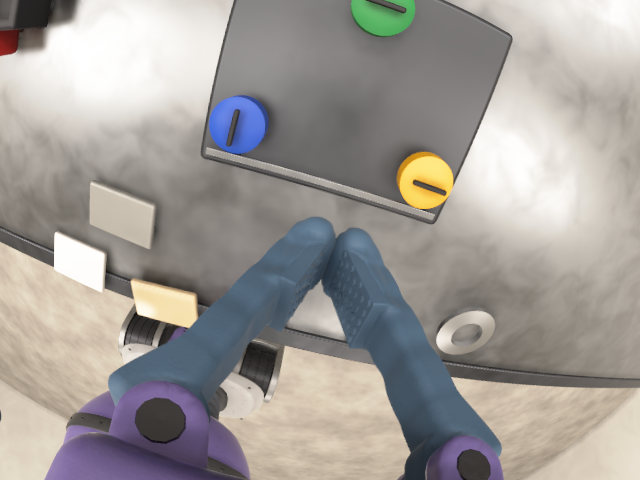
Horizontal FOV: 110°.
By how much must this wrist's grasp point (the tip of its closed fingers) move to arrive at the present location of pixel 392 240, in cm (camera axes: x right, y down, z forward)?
(7.8, -0.4, 23.3)

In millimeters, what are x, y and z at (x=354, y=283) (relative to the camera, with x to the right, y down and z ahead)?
(11, 14, 110)

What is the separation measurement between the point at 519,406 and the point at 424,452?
2.766 metres

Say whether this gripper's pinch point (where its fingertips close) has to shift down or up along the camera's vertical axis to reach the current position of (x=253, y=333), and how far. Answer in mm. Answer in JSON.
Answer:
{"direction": "down", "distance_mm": 22}

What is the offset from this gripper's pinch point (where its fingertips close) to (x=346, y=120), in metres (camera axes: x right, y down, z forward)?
(0.021, -0.114, 0.156)

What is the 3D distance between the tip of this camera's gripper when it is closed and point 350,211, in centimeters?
22.3

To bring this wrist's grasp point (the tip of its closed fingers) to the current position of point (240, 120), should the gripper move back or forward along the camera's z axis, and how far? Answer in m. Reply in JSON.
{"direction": "forward", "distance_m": 0.131}

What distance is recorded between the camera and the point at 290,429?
2.188 meters

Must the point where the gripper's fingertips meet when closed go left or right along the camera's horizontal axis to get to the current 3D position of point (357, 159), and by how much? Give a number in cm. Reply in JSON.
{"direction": "right", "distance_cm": 3.2}

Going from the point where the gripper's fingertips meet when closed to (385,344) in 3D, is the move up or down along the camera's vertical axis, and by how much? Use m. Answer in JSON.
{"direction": "down", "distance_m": 0.027}

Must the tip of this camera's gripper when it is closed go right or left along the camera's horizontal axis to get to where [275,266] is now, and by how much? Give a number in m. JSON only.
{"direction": "left", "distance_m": 0.017}

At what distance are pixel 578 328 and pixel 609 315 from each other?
74mm

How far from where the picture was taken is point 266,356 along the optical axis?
0.863 m

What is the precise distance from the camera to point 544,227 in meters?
0.349

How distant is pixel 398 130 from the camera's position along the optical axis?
0.293m

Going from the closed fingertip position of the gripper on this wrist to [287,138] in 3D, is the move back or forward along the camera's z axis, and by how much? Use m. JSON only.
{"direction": "forward", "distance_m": 0.167}

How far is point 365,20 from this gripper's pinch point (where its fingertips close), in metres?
0.201

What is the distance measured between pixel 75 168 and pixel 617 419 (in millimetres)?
4438

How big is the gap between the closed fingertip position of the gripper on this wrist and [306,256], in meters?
0.029

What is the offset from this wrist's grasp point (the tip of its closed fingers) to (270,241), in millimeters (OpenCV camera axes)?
(-60, -3, 242)
